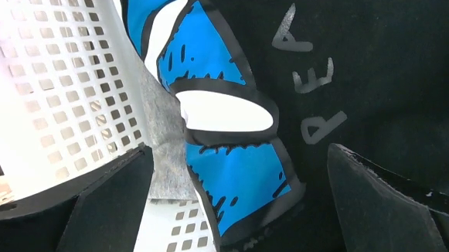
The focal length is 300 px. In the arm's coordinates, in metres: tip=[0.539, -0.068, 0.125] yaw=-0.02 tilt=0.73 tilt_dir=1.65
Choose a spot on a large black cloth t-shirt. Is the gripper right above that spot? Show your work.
Large black cloth t-shirt: pixel (388, 43)
Going straight down, the gripper lands at: (247, 130)
Gap right in the picture ≈ 0.091 m
Gap up in the picture ≈ 0.057 m
Picture right, in the arm's axes = (cos(yaw), sin(yaw)) = (cos(-0.02), sin(-0.02)) = (1.000, -0.020)
Picture up, in the arm's axes = (-sin(yaw), cos(yaw)) = (0.020, 1.000)
Move = gap right × picture right + gap up × picture up = 0.091 × (1.000, -0.020) + 0.057 × (0.020, 1.000) = (0.092, 0.055) m
Target = tip + move = (0.539, -0.068) + (0.092, 0.055) = (0.631, -0.013) m
Distance to move = √(0.092² + 0.055²) = 0.107 m
Lined up (within 0.02 m)? 0.107 ≥ 0.02, so no
